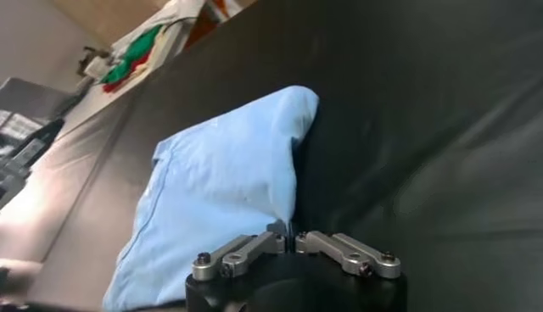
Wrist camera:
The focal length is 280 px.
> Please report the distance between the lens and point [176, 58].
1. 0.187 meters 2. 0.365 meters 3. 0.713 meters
3
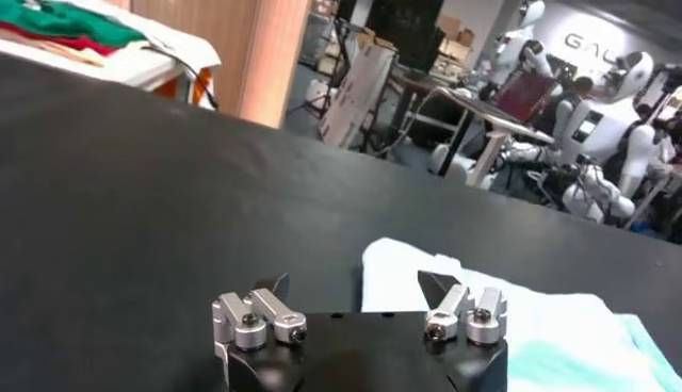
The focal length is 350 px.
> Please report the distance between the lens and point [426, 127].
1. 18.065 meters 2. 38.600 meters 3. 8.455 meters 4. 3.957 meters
4
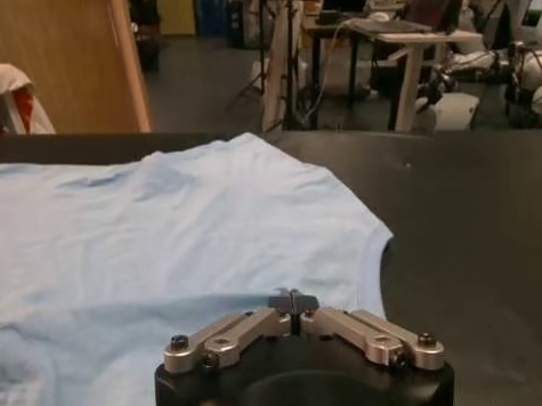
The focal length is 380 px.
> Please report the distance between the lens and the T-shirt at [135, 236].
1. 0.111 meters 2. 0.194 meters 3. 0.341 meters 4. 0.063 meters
3
